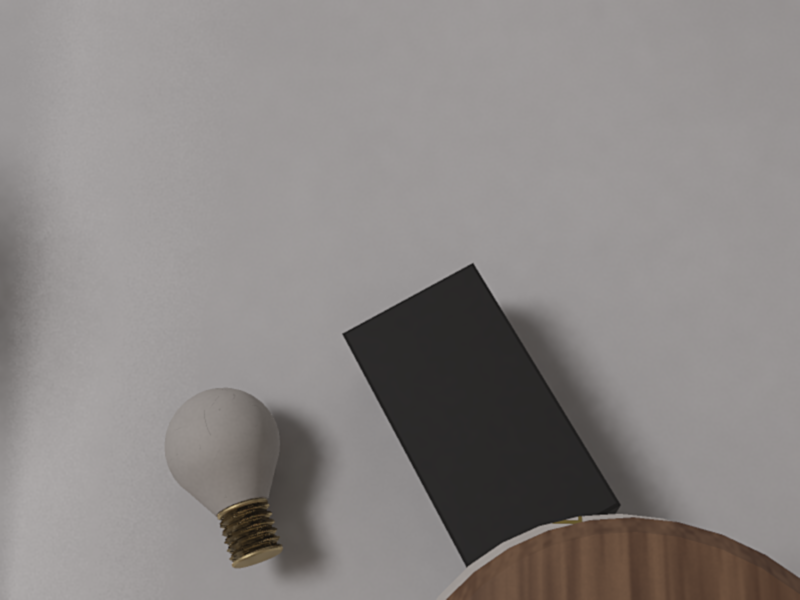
**Question:** I need to know: is the surface at [649, 590] nearer the camera than the surface at [354, 204] is? Yes or no?
**Answer:** yes

**Question:** Which of the surface at [122, 310] and the bulb seen at [229, 467] is the camera farther from?
**Answer:** surface at [122, 310]

**Question:** Is the distance from the camera to the block seen at [476, 416] greater than the distance to the surface at [557, 118]? Yes or no?
**Answer:** no

**Question:** Does the surface at [256, 133] lie beyond 55 cm of the camera? Yes or no?
**Answer:** no

**Question:** The block seen at [476, 416] is how far from the bulb seen at [229, 467] in cm? Leave out the unit.
**Answer:** 5.5

**Question:** Does the camera see the surface at [744, 547] from a shorter distance than the surface at [16, 454]? Yes or no?
**Answer:** yes

